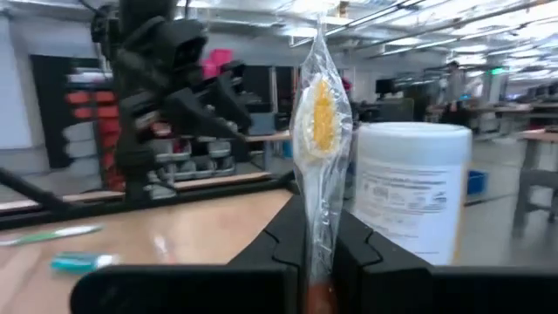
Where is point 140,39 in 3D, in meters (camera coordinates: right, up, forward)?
(-0.168, 0.143, 0.335)

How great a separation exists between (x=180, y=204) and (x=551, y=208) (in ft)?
9.28

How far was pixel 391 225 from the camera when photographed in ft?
0.85

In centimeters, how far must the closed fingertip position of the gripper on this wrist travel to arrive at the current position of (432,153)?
17.9

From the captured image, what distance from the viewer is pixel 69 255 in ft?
1.38

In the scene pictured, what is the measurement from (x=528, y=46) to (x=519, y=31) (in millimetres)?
302

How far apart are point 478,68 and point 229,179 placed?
5.94m

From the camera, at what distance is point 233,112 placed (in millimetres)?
352

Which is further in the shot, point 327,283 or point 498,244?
point 498,244

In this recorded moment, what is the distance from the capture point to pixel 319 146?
84mm

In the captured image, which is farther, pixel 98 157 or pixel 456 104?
pixel 456 104

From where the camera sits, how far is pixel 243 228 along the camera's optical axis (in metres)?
0.55

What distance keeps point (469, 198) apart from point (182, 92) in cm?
344.5

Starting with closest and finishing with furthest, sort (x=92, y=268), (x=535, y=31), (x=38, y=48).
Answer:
1. (x=92, y=268)
2. (x=38, y=48)
3. (x=535, y=31)

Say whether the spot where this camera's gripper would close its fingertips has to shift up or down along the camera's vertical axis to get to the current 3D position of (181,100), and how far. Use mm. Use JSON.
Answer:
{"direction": "up", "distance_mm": 83}

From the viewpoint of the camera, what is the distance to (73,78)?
2240mm

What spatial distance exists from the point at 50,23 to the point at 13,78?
90.9 cm

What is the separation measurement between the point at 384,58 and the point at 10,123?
6001mm

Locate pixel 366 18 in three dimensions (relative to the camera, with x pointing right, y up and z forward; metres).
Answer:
(1.478, 2.395, 4.786)

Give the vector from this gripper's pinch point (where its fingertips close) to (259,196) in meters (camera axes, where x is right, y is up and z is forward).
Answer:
(-0.064, -0.079, 0.611)

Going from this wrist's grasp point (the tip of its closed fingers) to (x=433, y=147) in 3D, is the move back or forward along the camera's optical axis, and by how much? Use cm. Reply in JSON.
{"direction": "forward", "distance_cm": 13.0}

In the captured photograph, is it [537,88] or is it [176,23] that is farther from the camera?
[537,88]

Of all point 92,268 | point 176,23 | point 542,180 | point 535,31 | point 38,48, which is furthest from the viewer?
point 535,31

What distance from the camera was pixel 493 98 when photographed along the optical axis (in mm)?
5112

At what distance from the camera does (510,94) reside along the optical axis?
16.324ft

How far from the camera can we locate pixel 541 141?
6.588ft

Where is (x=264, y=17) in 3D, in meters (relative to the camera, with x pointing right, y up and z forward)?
(-0.256, 2.287, 4.552)
